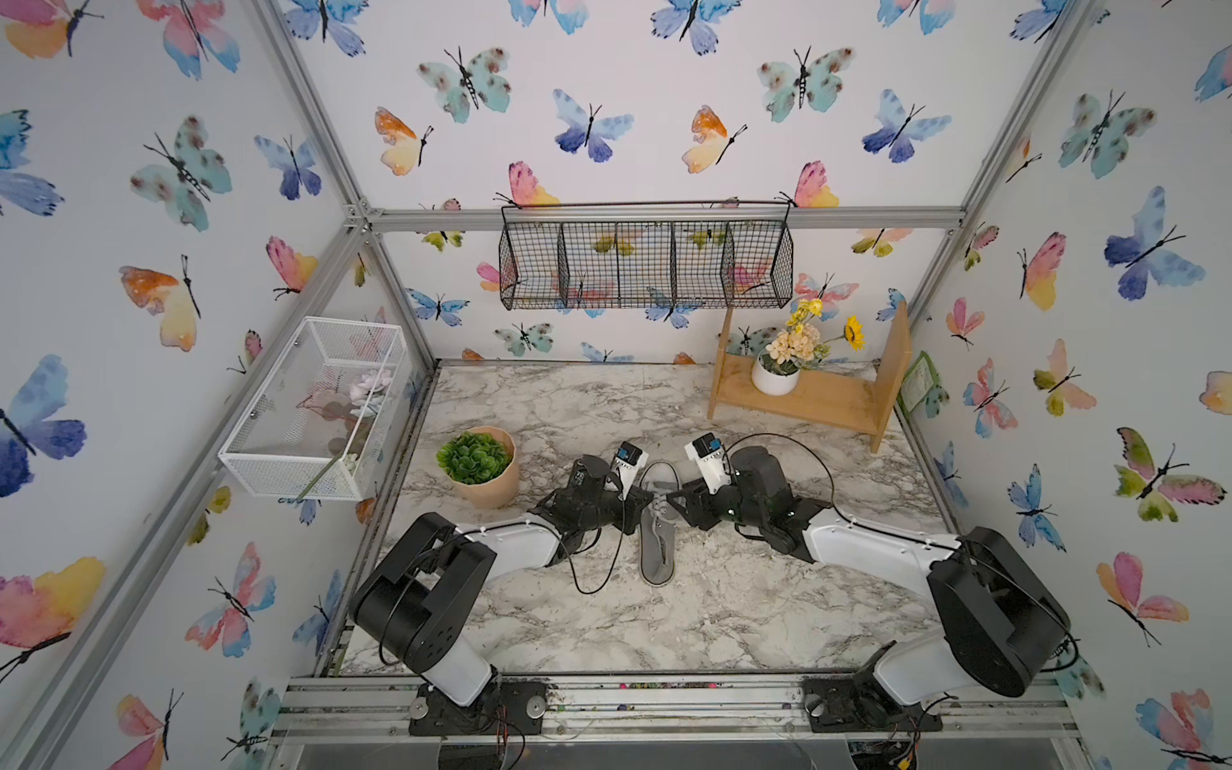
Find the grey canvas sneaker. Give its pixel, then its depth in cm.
(657, 536), 89.2 cm
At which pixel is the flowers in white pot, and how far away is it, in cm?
(800, 346), 92.4 cm
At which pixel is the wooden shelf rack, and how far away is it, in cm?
(863, 399), 106.5 cm
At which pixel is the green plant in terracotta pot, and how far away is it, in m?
(482, 461), 0.905 m
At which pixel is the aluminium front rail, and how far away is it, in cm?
(305, 710), 76.3 cm
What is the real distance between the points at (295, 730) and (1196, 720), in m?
1.20
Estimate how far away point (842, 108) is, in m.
0.83
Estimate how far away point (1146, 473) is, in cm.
63.0
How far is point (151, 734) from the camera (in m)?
0.56
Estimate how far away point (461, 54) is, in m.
0.77
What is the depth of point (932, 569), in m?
0.48
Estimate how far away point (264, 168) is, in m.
0.75
